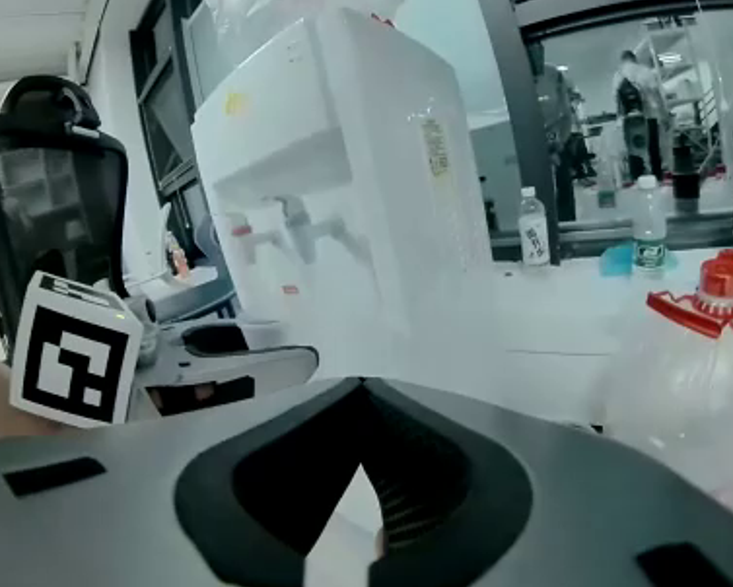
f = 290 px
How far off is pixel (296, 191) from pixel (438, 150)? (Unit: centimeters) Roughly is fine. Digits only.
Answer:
16
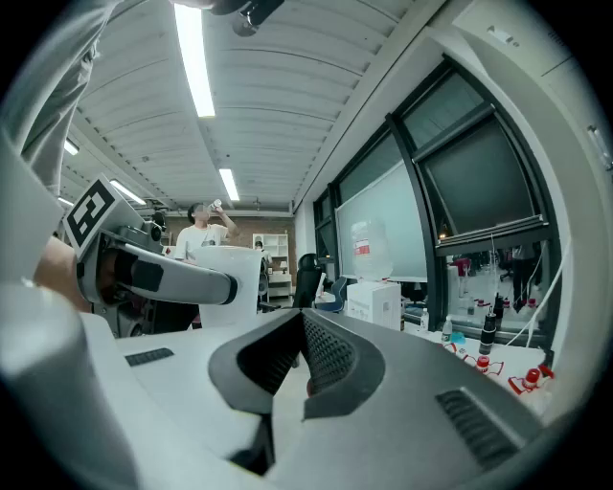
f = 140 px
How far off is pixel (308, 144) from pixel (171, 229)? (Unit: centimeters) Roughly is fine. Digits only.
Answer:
446
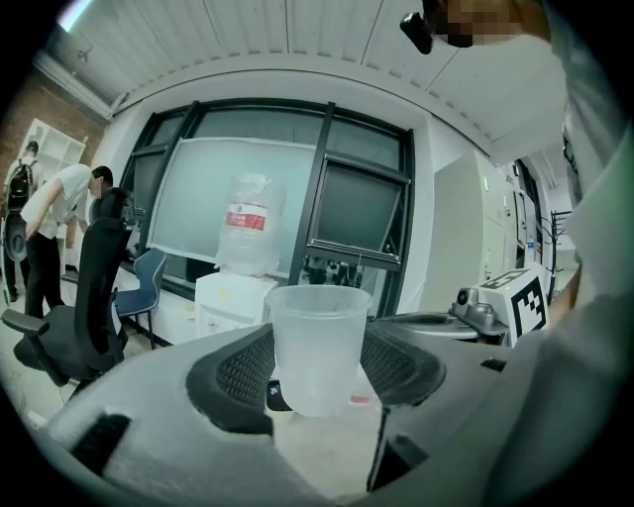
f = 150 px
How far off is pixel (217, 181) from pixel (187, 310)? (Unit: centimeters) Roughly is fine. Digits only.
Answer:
117
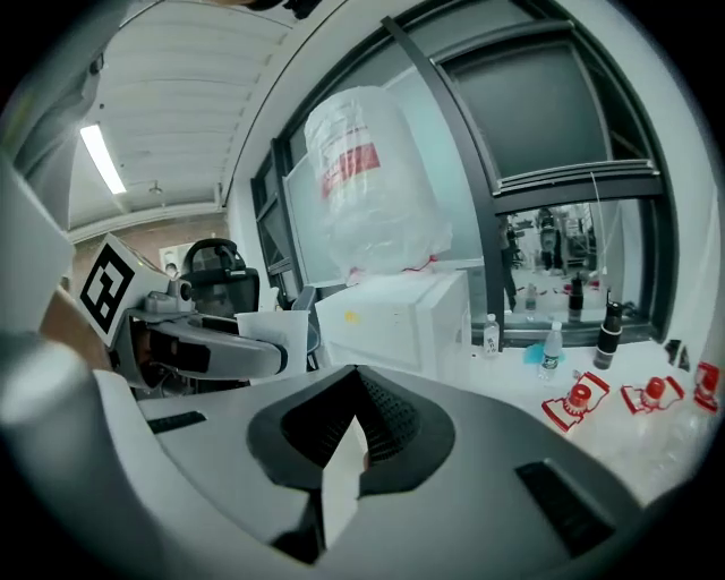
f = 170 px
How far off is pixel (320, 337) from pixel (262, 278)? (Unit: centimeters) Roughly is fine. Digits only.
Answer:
177
